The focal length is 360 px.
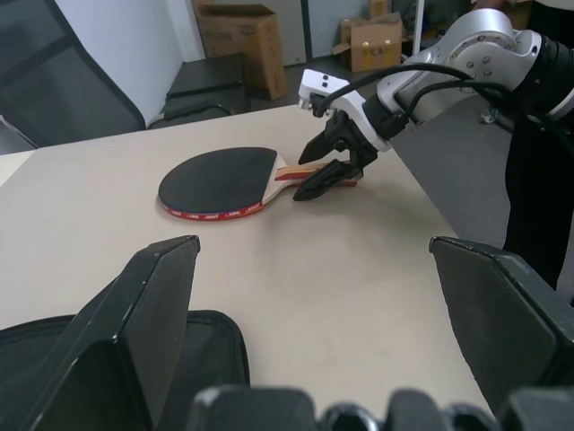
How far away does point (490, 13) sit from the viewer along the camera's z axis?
275mm

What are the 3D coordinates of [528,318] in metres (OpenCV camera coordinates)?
(0.045, 0.018, 0.064)

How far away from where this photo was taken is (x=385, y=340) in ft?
0.855

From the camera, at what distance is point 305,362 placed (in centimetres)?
25.8

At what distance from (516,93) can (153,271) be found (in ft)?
1.081

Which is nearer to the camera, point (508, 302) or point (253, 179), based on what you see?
point (508, 302)

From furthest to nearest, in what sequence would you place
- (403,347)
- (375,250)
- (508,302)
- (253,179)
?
(253,179) → (375,250) → (403,347) → (508,302)

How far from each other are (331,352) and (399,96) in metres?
0.234

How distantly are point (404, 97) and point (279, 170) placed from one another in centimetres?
17.1

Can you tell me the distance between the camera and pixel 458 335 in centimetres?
8.8

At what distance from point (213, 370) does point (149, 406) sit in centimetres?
19.3

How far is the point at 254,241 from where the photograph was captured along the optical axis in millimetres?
377

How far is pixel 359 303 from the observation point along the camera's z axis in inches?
11.48

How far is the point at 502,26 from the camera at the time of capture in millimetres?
271

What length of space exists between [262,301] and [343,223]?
0.126 metres

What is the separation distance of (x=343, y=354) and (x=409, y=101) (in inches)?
9.03

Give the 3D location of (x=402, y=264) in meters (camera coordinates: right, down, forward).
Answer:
(0.104, 0.041, 0.315)

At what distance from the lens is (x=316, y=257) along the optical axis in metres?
0.344

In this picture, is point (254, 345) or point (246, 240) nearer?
point (254, 345)

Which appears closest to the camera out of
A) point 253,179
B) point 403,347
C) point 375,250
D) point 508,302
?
point 508,302

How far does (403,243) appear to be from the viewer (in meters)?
0.335

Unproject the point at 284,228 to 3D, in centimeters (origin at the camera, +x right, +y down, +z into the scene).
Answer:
(-0.2, 1.1, 38.7)

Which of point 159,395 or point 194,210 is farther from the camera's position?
point 194,210
